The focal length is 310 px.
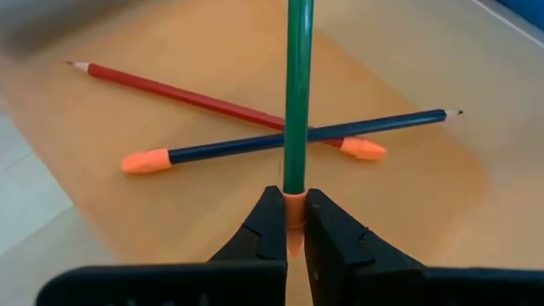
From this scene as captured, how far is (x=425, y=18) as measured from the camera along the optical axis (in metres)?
0.242

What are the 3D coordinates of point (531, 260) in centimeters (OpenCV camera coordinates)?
(14.0, 5.8, 16.8)

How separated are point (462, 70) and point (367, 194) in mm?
127

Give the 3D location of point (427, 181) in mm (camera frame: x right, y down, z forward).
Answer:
(90, 16, 181)

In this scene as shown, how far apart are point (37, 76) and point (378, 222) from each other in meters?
0.209

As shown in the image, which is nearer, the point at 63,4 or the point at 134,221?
the point at 134,221

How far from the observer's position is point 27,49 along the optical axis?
175 millimetres

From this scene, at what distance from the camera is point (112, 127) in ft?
0.563

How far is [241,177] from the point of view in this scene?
169 mm

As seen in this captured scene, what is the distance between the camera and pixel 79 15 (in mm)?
190

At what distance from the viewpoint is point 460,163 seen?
18.9cm

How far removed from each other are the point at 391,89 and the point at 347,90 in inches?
1.19

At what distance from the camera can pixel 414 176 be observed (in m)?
0.181

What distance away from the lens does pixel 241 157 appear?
174mm

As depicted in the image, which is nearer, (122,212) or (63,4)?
(122,212)

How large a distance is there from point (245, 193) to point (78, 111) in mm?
104

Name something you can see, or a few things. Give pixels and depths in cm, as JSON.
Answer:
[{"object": "green pencil", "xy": [295, 81], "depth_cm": 9.5}, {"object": "dark blue pencil", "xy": [316, 134], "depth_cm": 17.2}, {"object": "red pencil", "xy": [199, 98], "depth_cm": 18.2}]

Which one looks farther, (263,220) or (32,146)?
(32,146)
